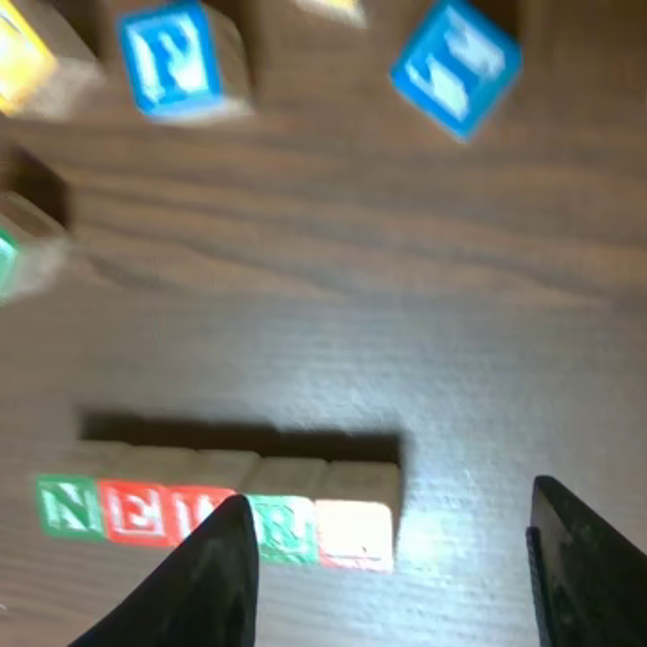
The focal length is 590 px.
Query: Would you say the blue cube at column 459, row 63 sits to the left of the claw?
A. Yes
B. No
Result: B
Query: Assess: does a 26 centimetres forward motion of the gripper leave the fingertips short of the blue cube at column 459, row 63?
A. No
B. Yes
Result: A
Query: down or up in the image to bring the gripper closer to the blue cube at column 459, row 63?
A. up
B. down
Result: A
